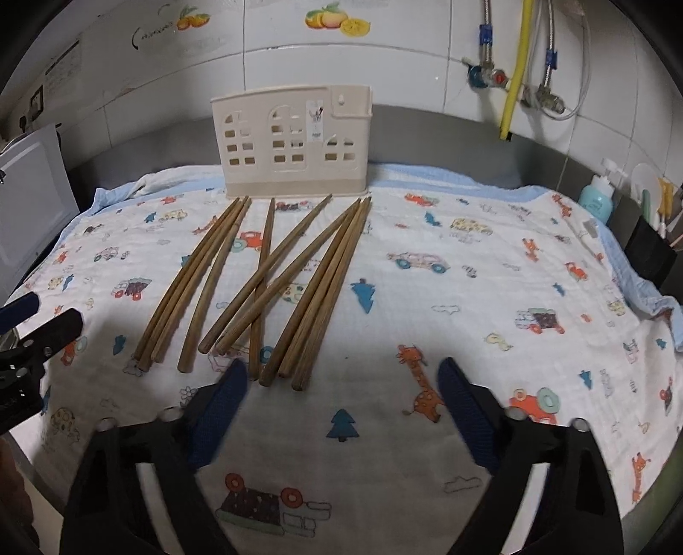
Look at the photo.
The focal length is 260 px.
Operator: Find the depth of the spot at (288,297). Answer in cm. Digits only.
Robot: 19.3
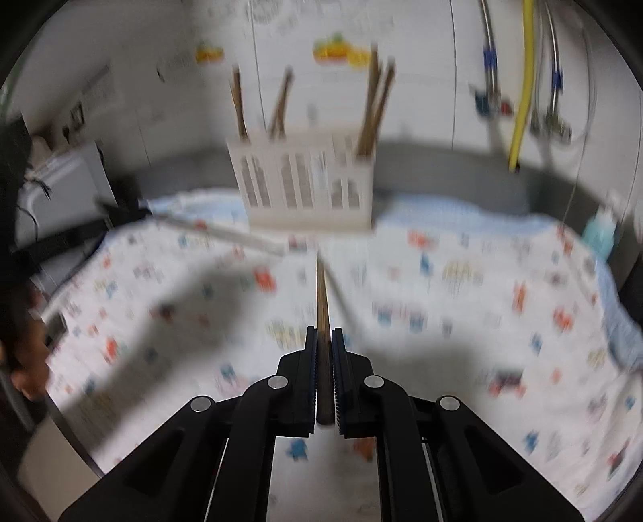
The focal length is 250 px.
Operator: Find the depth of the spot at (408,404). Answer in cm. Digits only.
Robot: 6.7
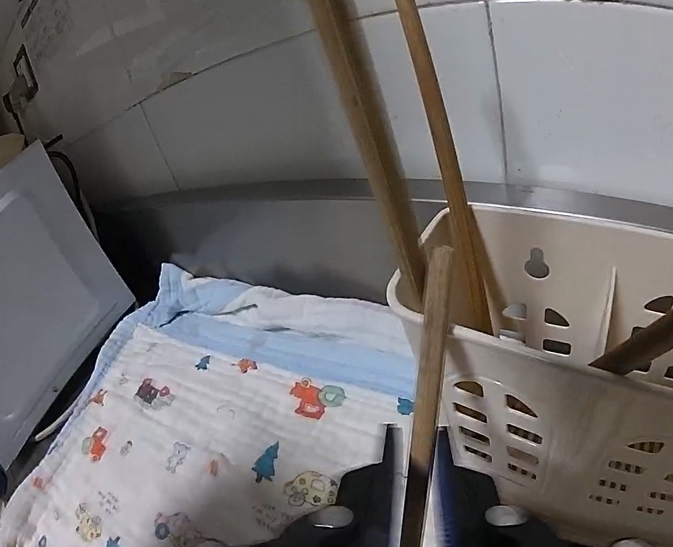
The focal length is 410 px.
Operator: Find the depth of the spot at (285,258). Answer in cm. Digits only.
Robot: 33.2
